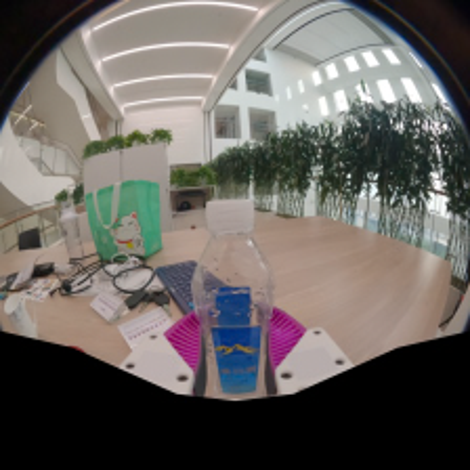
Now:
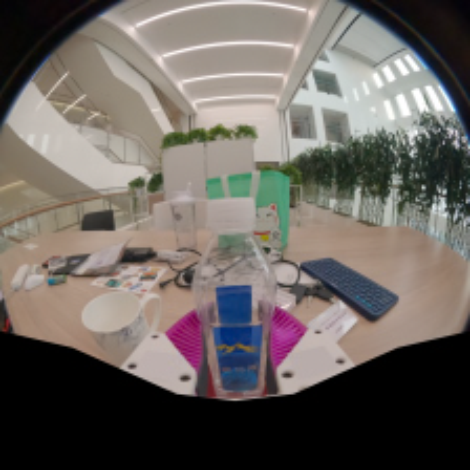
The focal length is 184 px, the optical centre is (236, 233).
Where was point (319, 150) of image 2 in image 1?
[238, 148]
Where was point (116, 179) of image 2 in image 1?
[47, 193]
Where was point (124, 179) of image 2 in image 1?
[52, 192]
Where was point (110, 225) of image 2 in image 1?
[37, 243]
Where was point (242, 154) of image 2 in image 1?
[156, 158]
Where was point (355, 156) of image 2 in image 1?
[273, 151]
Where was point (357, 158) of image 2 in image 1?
[275, 153]
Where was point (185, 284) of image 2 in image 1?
[65, 292]
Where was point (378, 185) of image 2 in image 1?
[296, 178]
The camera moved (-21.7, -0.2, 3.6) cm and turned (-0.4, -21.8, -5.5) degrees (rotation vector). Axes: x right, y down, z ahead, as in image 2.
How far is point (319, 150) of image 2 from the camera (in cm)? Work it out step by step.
Same point in image 1: (238, 148)
Lens distortion: too large to triangulate
Estimated depth ≈ 348.1 cm
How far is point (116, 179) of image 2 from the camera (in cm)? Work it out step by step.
Same point in image 1: (47, 193)
Lens distortion: too large to triangulate
Estimated depth ≈ 414.7 cm
